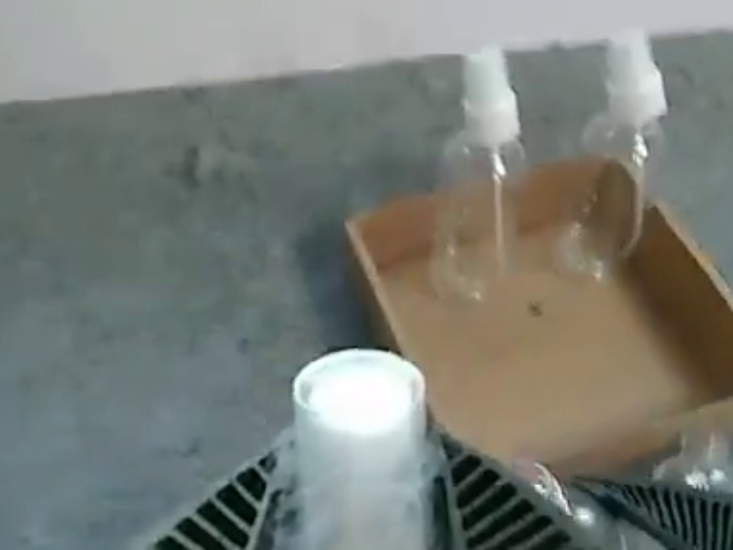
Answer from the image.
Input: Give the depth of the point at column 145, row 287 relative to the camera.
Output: The point at column 145, row 287 sits about 43.3 centimeters away.
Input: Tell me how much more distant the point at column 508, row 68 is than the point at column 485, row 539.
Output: Close to 42.1 centimeters.
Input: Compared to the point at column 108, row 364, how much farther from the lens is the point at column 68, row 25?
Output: Around 11.0 centimeters, I think.
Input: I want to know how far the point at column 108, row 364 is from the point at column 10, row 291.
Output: Roughly 7.0 centimeters.
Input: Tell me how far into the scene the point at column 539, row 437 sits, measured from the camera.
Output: It's about 38.1 centimeters away.
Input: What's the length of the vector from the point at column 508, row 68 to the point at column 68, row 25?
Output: I get 25.9 centimeters.
